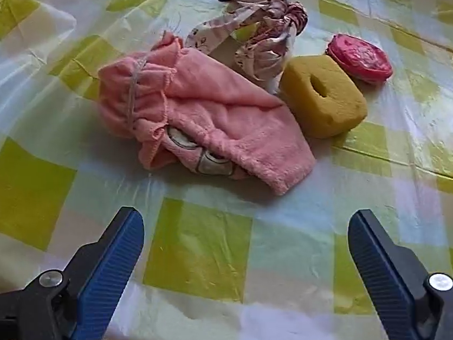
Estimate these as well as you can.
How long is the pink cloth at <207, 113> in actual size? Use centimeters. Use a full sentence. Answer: The real-world length of the pink cloth at <207, 113> comes to approximately 14.2 centimeters.
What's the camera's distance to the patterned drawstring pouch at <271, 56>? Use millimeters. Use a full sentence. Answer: The distance from the camera to the patterned drawstring pouch at <271, 56> is 264 millimeters.
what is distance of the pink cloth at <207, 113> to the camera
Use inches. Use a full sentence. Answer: In camera coordinates, the pink cloth at <207, 113> has a depth of 8.6 inches.
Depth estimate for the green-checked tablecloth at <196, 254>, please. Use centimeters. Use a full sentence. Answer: The distance between the lens and the green-checked tablecloth at <196, 254> is 17.7 centimeters.
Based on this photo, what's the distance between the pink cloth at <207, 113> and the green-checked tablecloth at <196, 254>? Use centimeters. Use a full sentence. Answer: The pink cloth at <207, 113> and the green-checked tablecloth at <196, 254> are 9.0 centimeters apart.
